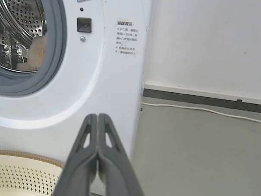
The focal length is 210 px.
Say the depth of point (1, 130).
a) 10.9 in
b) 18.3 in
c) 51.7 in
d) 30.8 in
b
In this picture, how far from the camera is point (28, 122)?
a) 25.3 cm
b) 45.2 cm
b
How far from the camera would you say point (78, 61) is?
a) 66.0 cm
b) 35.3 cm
b
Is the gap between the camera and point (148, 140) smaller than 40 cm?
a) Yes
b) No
b
